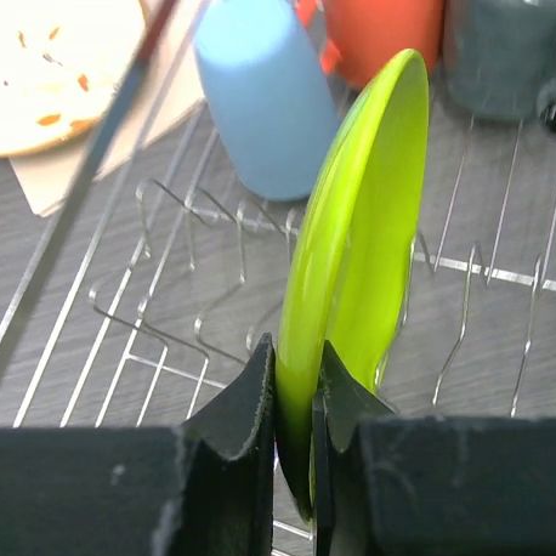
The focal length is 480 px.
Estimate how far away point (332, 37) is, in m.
0.310
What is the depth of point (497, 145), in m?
0.331
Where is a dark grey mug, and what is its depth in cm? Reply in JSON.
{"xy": [521, 57], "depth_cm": 26.0}
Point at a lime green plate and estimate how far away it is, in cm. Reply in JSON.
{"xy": [349, 278], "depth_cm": 19.1}
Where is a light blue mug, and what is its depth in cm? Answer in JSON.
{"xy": [265, 85], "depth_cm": 23.5}
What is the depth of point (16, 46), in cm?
44.8
